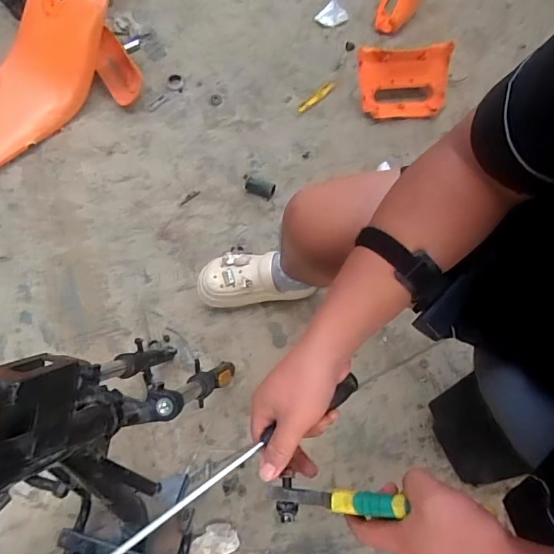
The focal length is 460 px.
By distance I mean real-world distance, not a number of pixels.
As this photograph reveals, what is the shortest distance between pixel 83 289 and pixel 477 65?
1.220 m

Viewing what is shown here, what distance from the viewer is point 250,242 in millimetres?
1124

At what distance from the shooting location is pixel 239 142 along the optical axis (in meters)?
1.257

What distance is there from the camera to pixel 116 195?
4.039 ft

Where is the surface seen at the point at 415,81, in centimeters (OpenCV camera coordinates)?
(38.0, -53.5, 126.6)

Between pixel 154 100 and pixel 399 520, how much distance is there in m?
1.259

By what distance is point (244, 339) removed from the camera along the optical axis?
102.2 cm

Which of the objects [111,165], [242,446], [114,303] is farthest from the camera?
[111,165]

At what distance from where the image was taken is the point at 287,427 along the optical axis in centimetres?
41.9

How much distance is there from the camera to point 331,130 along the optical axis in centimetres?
127.3

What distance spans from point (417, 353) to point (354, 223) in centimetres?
55.5

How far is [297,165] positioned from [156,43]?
2.064 ft

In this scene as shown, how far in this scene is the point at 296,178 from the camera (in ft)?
3.914

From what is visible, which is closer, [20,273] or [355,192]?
[355,192]

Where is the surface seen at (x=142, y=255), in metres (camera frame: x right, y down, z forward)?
(-0.326, -0.051, 1.125)

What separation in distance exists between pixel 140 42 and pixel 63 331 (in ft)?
3.066

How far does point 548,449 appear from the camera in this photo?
532mm

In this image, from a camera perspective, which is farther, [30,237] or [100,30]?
[100,30]

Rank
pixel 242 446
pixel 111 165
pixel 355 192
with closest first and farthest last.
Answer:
1. pixel 355 192
2. pixel 242 446
3. pixel 111 165

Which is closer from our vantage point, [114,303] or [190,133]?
[114,303]

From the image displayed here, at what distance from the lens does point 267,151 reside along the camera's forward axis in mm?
1236

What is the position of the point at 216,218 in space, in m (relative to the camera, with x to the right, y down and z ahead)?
(-0.153, -0.149, 1.171)

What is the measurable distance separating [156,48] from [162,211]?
1.885 ft
